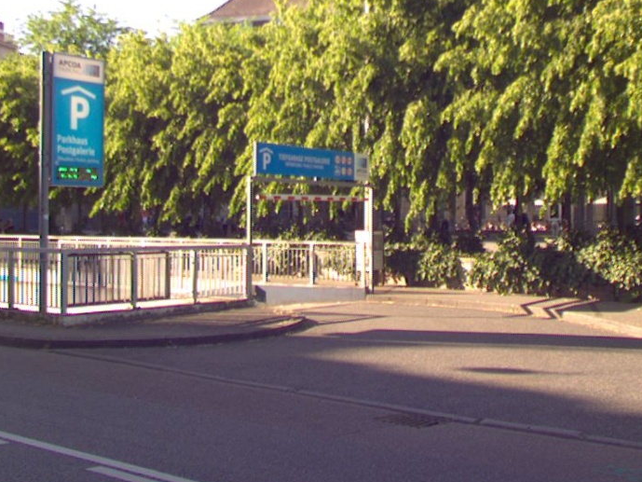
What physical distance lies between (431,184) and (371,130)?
7.13 ft

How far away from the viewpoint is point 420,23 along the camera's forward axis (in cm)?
1995

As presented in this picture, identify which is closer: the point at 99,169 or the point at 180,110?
the point at 99,169

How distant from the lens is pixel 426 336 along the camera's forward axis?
13.0 meters

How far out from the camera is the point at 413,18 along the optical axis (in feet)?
64.6

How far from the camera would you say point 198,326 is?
1353cm

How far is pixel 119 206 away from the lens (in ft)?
96.5

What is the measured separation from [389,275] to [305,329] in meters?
8.32

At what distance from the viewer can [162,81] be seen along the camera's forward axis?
27.3 m

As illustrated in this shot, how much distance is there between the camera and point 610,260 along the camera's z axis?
16.9m

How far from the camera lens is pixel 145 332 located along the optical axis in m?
12.9

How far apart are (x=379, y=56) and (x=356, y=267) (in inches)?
214

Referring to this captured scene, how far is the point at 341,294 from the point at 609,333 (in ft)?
24.6

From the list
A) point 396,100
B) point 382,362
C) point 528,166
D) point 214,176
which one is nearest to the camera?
point 382,362

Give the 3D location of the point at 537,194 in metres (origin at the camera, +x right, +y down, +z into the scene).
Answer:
(4.21, -0.90, 18.34)

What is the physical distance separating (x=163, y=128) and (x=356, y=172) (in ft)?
36.6

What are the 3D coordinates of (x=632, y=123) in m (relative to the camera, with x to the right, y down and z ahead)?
(5.08, -1.88, 15.40)

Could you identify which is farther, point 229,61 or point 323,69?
point 229,61

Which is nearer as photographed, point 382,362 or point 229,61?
point 382,362

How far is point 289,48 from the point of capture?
23.9m

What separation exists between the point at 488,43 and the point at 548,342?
7.96 metres

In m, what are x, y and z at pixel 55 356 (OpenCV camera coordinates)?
(-3.33, 1.40, 11.54)

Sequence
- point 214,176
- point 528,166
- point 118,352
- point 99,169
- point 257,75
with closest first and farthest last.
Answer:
point 118,352 < point 99,169 < point 528,166 < point 257,75 < point 214,176
